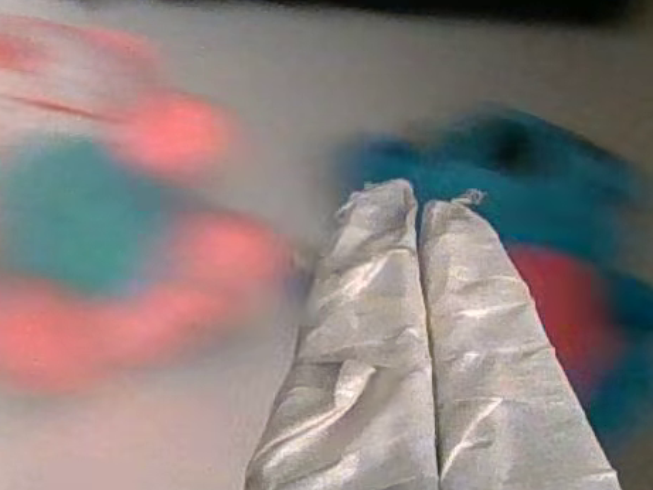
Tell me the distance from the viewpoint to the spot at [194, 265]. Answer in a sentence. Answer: The camera is 41.4 centimetres from the spot at [194, 265].
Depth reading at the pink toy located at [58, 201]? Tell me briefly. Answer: Around 42.4 centimetres.
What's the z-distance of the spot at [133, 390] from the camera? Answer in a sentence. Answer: That's 36.2 centimetres.
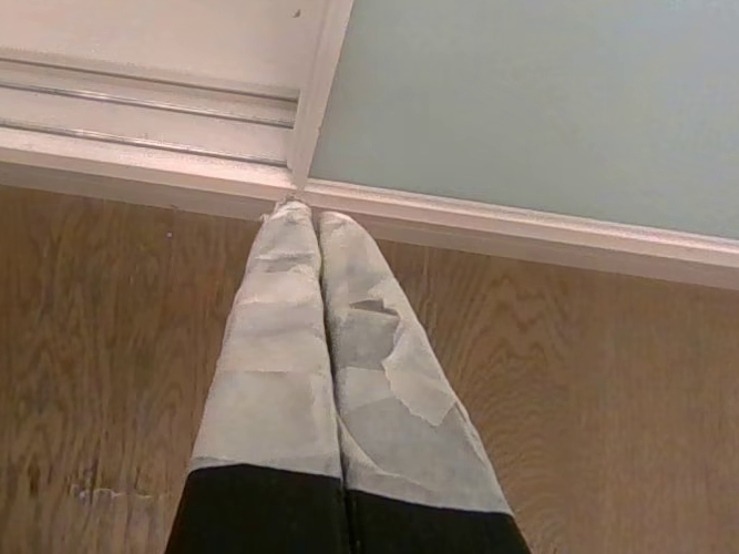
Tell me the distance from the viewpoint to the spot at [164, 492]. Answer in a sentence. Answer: The camera is 61.0 centimetres from the spot at [164, 492].
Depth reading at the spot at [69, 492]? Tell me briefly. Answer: Around 59.5 centimetres.
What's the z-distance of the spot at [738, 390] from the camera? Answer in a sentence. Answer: That's 74.7 centimetres.
